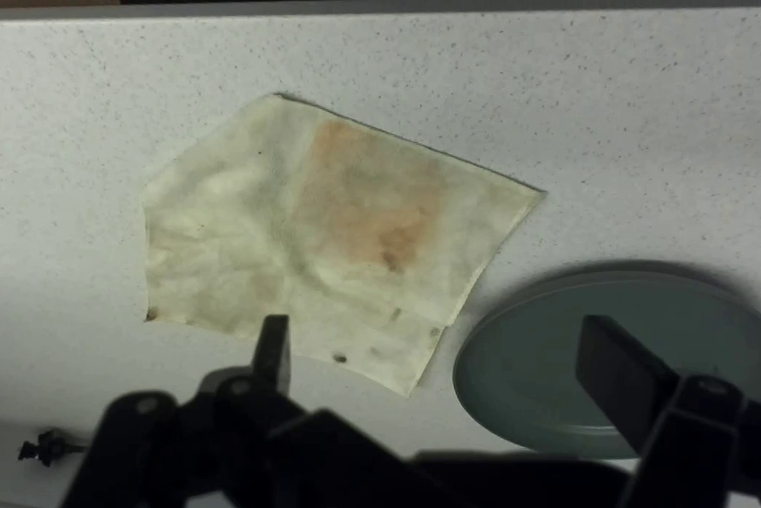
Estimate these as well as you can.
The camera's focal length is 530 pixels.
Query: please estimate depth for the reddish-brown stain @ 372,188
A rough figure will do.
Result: ~40cm
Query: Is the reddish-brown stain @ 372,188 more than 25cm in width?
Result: no
